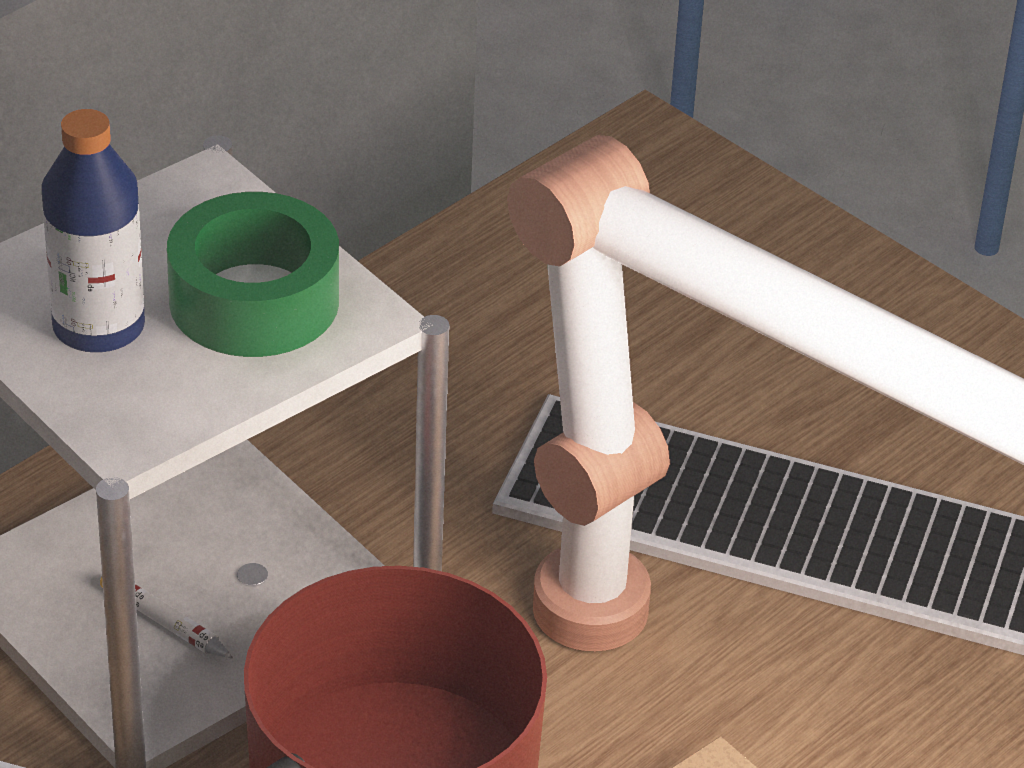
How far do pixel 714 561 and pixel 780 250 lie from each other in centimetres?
38.3

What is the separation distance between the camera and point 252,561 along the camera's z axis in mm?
2300

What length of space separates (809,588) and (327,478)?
37.3 cm

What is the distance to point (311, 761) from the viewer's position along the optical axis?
2176 millimetres

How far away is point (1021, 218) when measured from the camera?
3.653 metres

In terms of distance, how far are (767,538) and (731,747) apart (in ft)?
0.792

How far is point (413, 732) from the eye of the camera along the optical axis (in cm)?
219.9

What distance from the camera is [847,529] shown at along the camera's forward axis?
2.350m

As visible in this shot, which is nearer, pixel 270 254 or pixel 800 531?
pixel 270 254

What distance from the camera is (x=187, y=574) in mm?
2287

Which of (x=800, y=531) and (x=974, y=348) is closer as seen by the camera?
(x=800, y=531)

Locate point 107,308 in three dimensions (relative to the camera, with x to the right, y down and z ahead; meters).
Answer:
(-0.260, -0.049, 2.041)

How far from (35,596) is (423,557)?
28.2 centimetres

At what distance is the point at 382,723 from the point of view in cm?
220.5

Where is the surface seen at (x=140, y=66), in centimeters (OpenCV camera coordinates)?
(-30.5, -26.1, 260.5)

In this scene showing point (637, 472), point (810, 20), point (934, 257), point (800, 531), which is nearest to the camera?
point (637, 472)

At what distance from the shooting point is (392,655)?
221.6 centimetres
